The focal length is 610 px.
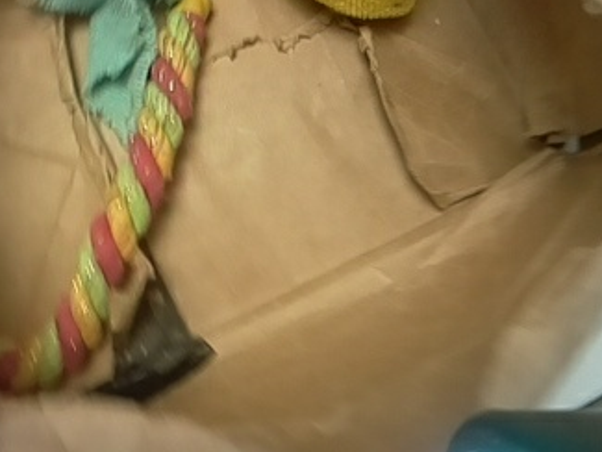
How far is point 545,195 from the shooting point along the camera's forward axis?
0.732 feet

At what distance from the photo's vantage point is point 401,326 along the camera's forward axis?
21.1cm

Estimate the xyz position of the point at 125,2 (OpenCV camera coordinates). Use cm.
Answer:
(-6.0, -7.8, 20.8)

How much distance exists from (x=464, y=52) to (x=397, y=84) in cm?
3.3

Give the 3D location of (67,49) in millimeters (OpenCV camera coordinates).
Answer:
(-88, -68, 225)

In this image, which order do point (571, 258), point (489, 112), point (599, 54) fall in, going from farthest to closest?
point (489, 112) > point (599, 54) > point (571, 258)

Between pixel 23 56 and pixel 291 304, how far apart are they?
14.0 cm

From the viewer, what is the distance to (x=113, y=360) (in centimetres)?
21.0

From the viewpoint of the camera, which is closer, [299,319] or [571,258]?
[571,258]

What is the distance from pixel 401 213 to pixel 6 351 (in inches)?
6.21

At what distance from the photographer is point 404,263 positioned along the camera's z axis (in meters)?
0.241

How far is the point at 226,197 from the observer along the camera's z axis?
233 millimetres

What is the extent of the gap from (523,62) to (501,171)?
4.3cm

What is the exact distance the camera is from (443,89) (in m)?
0.246

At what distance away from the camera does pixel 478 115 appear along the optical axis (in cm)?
24.9

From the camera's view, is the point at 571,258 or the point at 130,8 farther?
the point at 130,8

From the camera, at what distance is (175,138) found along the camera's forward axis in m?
0.213

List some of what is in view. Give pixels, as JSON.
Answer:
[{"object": "rope", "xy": [130, 206]}]
